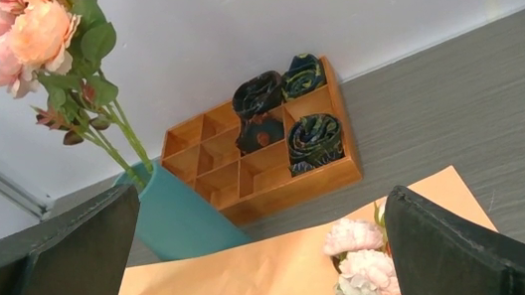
side shift to align with the vase (cm; count right as positive): -8.7
sensor-to-vase distance (cm): 48.0
left or right from the jaws to the rose at (41, 33): left
